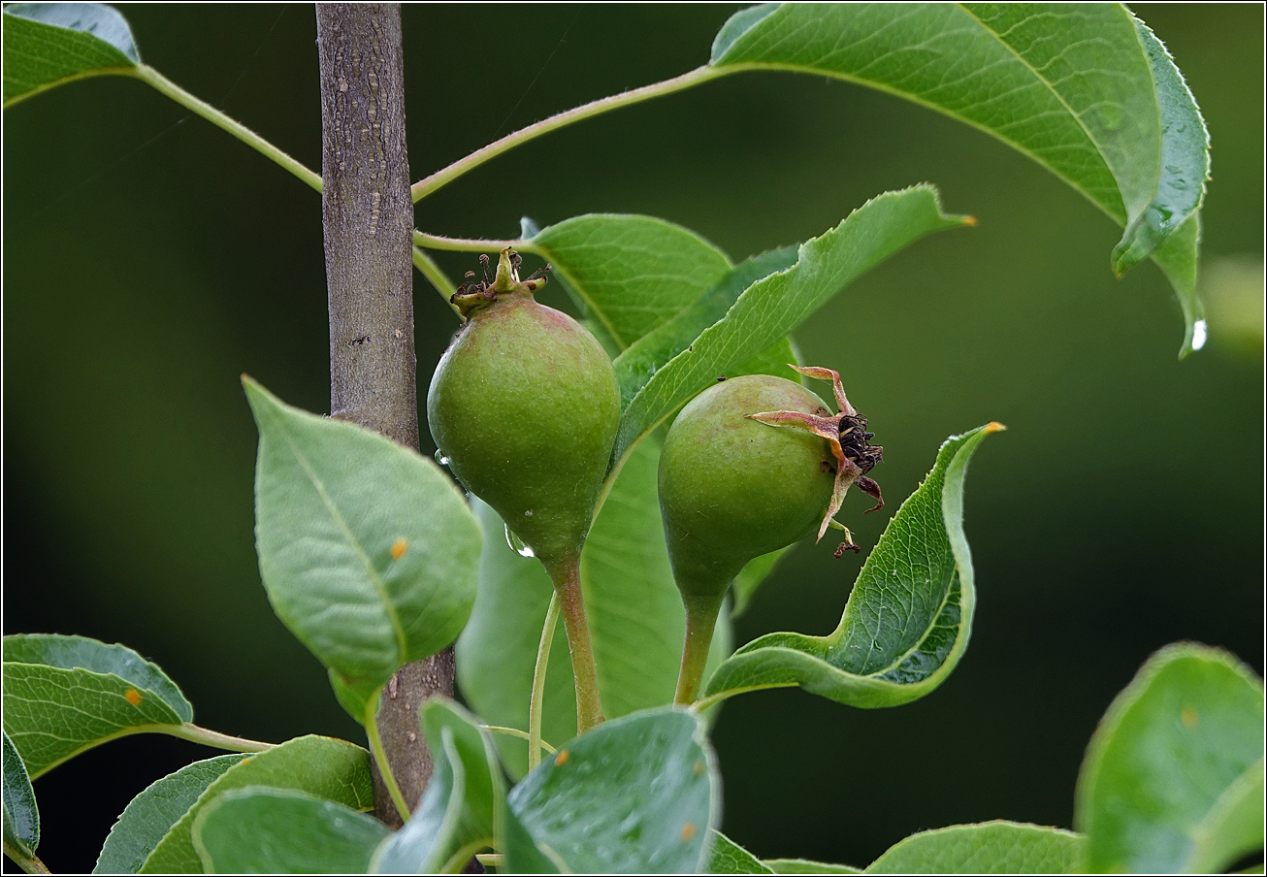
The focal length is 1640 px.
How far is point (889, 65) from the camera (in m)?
0.259
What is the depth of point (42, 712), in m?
0.247
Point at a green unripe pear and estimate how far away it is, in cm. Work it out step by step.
Pixel: (753, 488)
Opposite edges: (674, 698), (824, 369)
Span in the image = √((824 - 674)² + (698 - 369)²) = 362 px
True span ≈ 5.1 cm
Distance from the camera = focal length × true span / span in the image = 1640 × 5.1 / 362 = 23.1 cm
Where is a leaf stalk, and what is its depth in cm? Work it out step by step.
Pixel: (541, 683)
Opposite edges: (530, 772), (553, 594)
Span in the image = √((553 - 530)² + (772 - 594)²) = 179 px
True span ≈ 2.7 cm
Distance from the camera = focal length × true span / span in the image = 1640 × 2.7 / 179 = 24.7 cm
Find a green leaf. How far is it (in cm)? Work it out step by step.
Pixel: (785, 301)
Opposite edges: (612, 455), (934, 189)
Span in the image = √((934 - 612)² + (455 - 189)²) = 418 px
True span ≈ 6.0 cm
Distance from the camera = focal length × true span / span in the image = 1640 × 6.0 / 418 = 23.5 cm
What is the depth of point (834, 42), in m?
0.260
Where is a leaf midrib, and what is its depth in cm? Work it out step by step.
Pixel: (347, 536)
Opposite edges: (272, 412), (408, 653)
Span in the image = √((408 - 272)² + (653 - 412)²) = 277 px
True span ≈ 3.2 cm
Distance from the camera = focal length × true span / span in the image = 1640 × 3.2 / 277 = 18.9 cm
